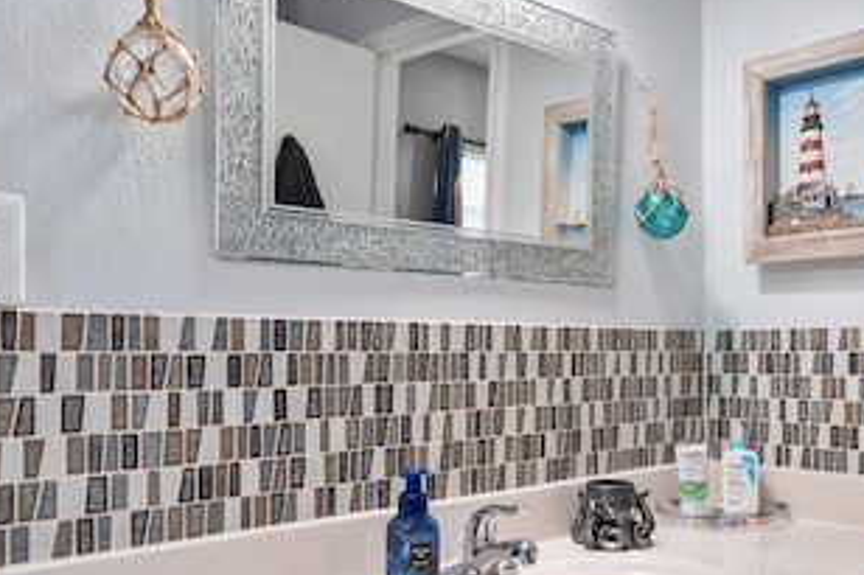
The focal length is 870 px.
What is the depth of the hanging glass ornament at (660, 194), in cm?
171.8
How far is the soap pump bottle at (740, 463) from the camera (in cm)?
166.2
